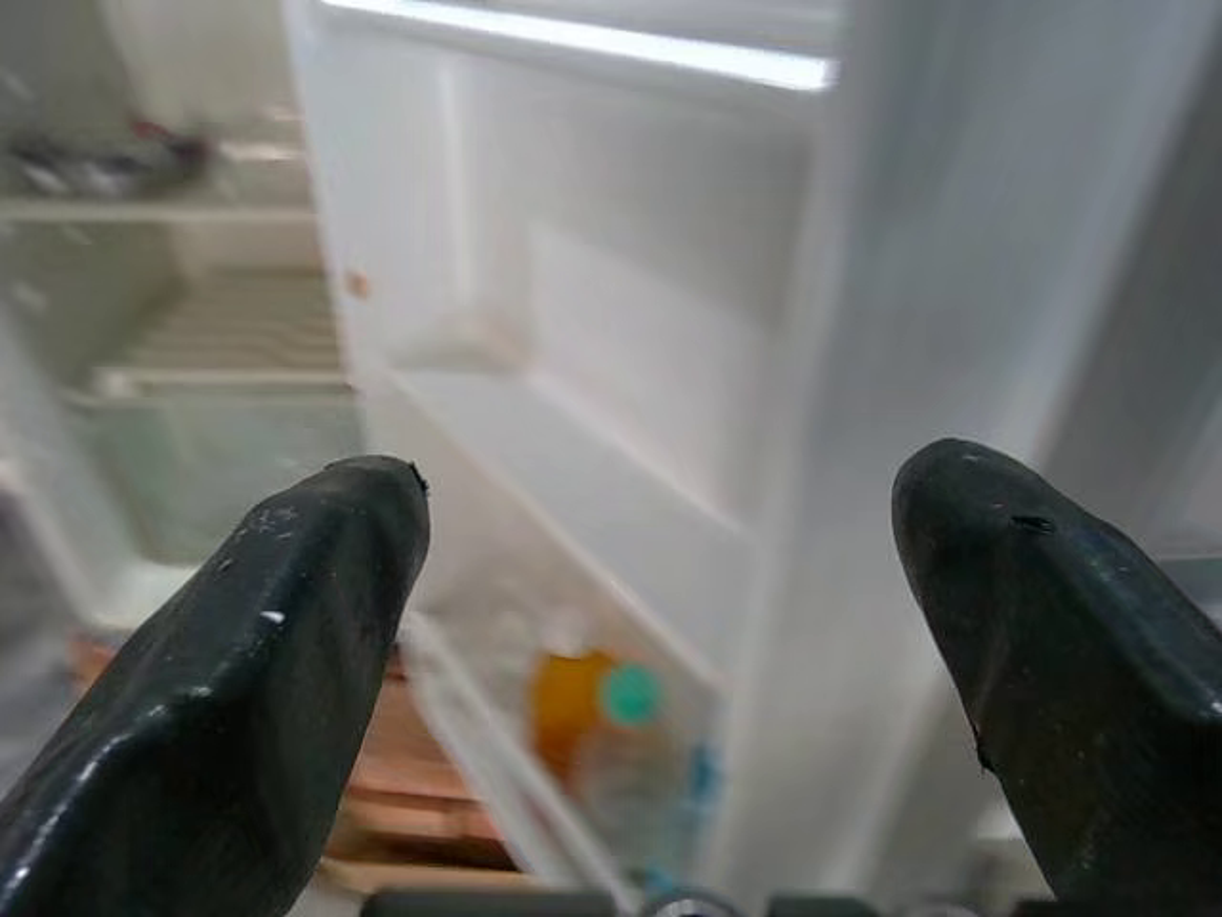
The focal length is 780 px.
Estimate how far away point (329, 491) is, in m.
0.081
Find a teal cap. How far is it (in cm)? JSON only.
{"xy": [631, 688], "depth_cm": 44.0}
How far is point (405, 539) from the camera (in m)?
0.094
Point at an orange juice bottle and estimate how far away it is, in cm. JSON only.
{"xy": [569, 669], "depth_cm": 50.5}
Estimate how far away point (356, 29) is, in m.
0.395
